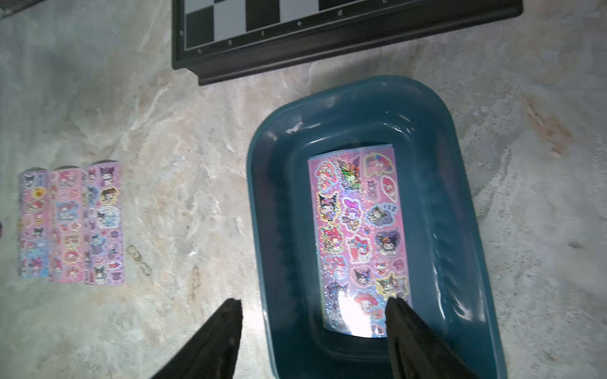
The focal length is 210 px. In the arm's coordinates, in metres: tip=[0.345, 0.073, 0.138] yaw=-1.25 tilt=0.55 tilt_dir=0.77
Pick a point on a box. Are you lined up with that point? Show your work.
Box: pixel (460, 230)
Spot straight below the gripper: (341, 245)
Gap right in the picture ≈ 0.092 m
Gap up in the picture ≈ 0.024 m
Picture right, in the arm's axes = (cos(yaw), sin(yaw)) = (cos(-1.25), sin(-1.25)) = (0.315, -0.949)
Picture up, in the arm's axes = (-sin(yaw), cos(yaw)) = (0.949, 0.315)
Move = gap right × picture right + gap up × picture up = 0.092 × (0.315, -0.949) + 0.024 × (0.949, 0.315) = (0.052, -0.080) m
Goal = tip + move = (0.345, 0.073) + (0.052, -0.080) = (0.397, -0.007) m
Length of the move = √(0.052² + (-0.080)²) = 0.095 m
Lined up (within 0.02 m)? 0.095 ≥ 0.02, so no
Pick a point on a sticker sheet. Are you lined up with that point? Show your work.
Sticker sheet: pixel (361, 236)
Spot straight below the gripper: (341, 245)
Gap right in the picture ≈ 0.020 m
Gap up in the picture ≈ 0.009 m
Picture right, in the arm's axes = (cos(yaw), sin(yaw)) = (cos(-1.25), sin(-1.25)) = (0.315, -0.949)
Picture up, in the arm's axes = (-sin(yaw), cos(yaw)) = (0.949, 0.315)
Move = gap right × picture right + gap up × picture up = 0.020 × (0.315, -0.949) + 0.009 × (0.949, 0.315) = (0.015, -0.016) m
Goal = tip + move = (0.345, 0.073) + (0.015, -0.016) = (0.360, 0.057) m
Length of the move = √(0.015² + (-0.016)²) = 0.022 m
Lined up (within 0.02 m)? 0.022 ≥ 0.02, so no
